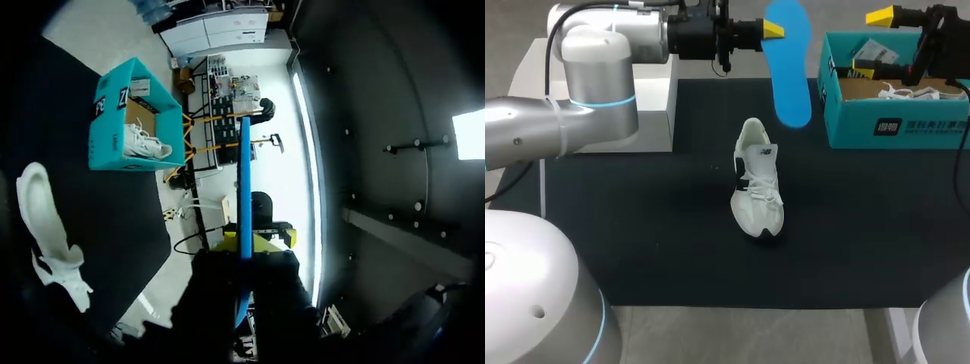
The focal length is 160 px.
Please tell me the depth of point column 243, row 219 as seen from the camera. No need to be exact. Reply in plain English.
0.1 m or so.
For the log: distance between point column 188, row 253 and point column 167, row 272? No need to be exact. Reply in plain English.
About 0.8 m.
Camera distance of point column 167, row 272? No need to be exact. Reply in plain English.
Estimated at 1.6 m.
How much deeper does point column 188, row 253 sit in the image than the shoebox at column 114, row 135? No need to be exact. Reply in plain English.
2.1 m, approximately.
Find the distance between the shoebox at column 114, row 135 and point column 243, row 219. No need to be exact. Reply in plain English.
They're about 0.4 m apart.
